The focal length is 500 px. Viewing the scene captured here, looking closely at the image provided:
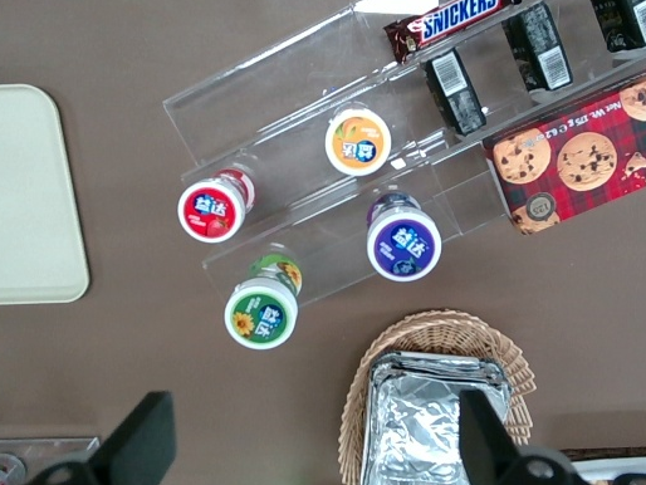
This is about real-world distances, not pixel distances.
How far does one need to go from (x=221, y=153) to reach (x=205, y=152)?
0.019 meters

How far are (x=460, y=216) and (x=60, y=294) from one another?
1.578ft

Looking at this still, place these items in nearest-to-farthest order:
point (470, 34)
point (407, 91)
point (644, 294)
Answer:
point (470, 34)
point (407, 91)
point (644, 294)

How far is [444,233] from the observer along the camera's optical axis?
0.516 metres

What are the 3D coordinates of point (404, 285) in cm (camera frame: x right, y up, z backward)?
(9.8, -5.2, -60.1)

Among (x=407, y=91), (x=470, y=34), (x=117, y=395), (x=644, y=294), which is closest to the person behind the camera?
(x=470, y=34)

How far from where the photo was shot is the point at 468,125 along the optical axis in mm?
403

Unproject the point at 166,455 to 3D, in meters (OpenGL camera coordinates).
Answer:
(-0.042, -0.058, -0.141)

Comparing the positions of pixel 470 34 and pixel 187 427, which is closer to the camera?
pixel 470 34

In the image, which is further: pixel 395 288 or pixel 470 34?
pixel 395 288

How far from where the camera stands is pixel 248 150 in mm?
561

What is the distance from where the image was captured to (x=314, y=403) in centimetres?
65.6

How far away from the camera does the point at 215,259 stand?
21.46 inches

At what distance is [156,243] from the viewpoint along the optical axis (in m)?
0.604

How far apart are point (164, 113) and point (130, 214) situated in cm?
12.5

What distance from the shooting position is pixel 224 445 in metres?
0.680

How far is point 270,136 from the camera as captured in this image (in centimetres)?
55.1

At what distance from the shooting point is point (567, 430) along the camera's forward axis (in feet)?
2.133

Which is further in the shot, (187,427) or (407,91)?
(187,427)

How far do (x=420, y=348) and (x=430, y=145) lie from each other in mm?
247

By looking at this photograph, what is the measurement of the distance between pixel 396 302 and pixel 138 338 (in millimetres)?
323

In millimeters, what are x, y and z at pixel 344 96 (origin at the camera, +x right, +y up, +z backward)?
(24, 159, -534)

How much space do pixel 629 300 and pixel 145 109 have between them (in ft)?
2.007
